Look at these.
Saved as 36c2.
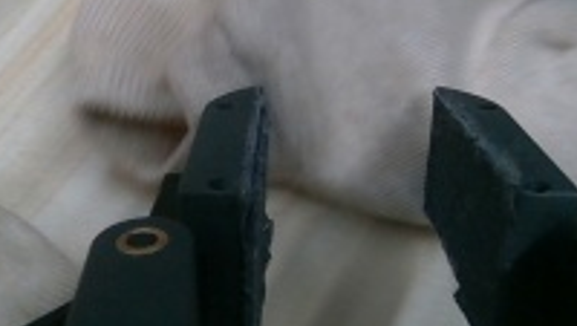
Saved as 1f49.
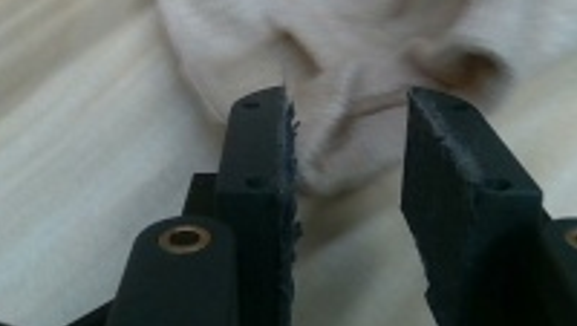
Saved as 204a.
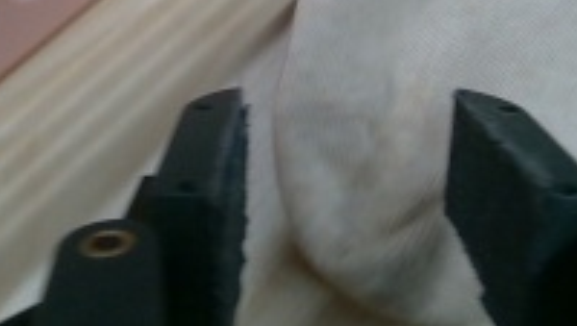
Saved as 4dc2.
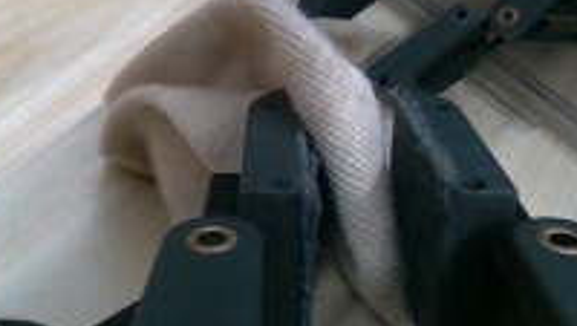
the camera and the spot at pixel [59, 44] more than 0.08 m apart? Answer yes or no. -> yes
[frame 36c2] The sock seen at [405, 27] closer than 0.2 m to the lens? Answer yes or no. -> yes
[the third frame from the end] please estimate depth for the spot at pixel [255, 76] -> 0.136 m
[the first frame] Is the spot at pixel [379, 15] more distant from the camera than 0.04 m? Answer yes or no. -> yes
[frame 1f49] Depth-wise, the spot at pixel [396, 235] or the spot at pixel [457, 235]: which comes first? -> the spot at pixel [457, 235]
